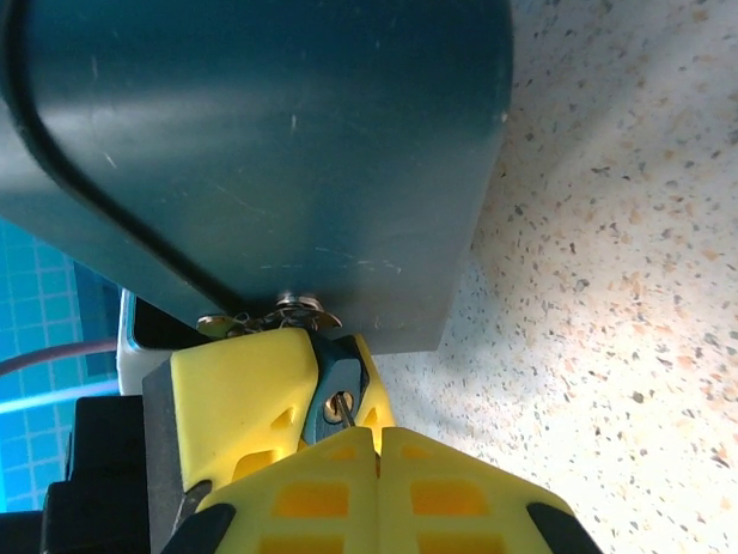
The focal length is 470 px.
distance camera the spot at x=636, y=323
No need to be exact. Write numbers in words.
One hundred thirty millimetres.

distance camera the spot at x=617, y=497
No need to be exact. Write numbers in words.
One hundred forty-six millimetres.

distance camera the spot at x=408, y=480
No need to be exact. Write numbers in words.
Seventy millimetres.

distance camera the spot at x=310, y=96
No need to be exact. Write numbers in words.
Fifty-two millimetres.

